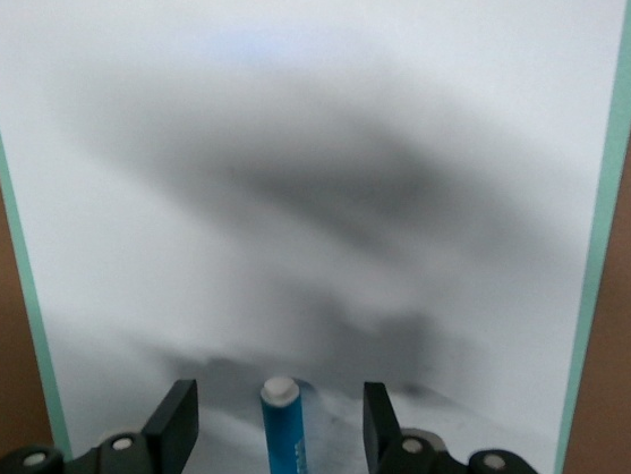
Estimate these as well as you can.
What depth does the camera see the blue marker at?
Answer: 6.7 inches
